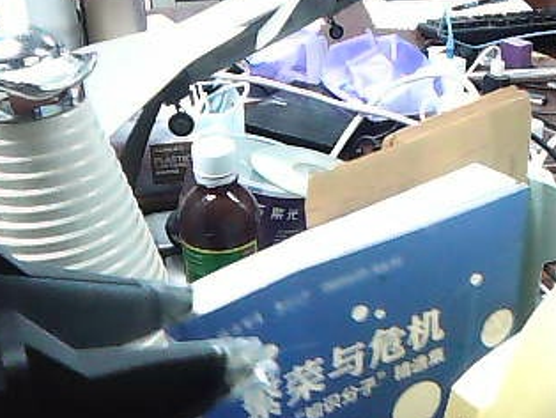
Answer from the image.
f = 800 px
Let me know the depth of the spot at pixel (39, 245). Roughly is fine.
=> 50 cm
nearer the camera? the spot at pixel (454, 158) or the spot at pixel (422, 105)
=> the spot at pixel (454, 158)
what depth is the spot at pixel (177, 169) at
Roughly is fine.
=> 80 cm
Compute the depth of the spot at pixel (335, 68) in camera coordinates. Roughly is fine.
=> 100 cm
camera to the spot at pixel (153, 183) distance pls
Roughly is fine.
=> 79 cm
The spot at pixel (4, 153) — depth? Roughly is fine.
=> 48 cm
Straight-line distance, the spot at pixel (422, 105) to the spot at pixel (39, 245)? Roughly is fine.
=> 52 cm
